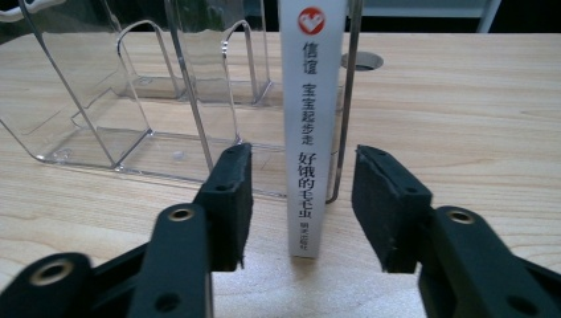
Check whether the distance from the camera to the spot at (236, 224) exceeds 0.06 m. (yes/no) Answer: yes
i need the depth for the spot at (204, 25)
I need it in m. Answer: 0.158 m from the camera.
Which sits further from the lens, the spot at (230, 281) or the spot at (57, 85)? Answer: I'd go with the spot at (57, 85).
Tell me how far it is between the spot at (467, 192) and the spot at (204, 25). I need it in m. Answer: The distance is about 0.188 m.
